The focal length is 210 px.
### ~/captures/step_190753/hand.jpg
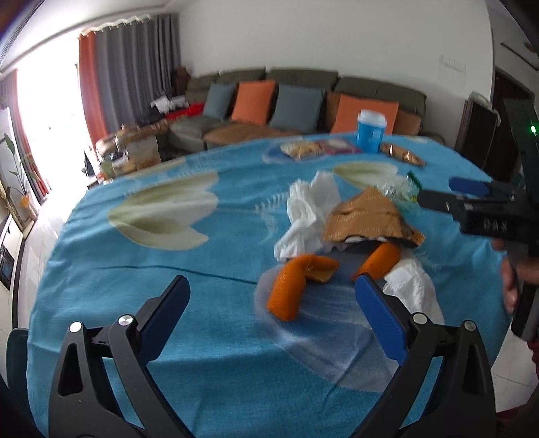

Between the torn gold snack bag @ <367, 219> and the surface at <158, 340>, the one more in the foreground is the surface at <158, 340>.
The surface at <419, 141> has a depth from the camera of 46.4 centimeters.
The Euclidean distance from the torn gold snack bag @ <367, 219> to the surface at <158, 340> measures 17.4 centimeters.
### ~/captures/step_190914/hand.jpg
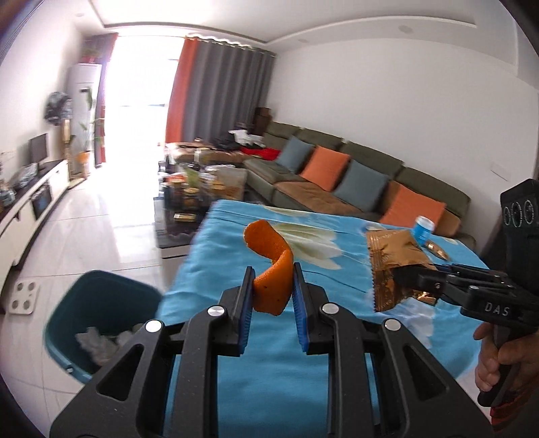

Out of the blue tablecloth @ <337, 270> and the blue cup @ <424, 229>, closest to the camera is the blue tablecloth.
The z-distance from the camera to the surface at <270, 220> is 44.5 centimeters.
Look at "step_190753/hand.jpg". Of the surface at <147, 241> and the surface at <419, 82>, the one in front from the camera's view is the surface at <147, 241>.
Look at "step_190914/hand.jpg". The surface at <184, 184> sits 110.8 centimeters from the camera.
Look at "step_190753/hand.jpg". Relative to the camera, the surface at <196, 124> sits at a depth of 176.5 centimeters.
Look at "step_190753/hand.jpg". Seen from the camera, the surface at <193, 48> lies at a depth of 230.7 centimeters.
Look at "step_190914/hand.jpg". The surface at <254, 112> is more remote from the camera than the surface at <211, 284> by 335.3 centimeters.
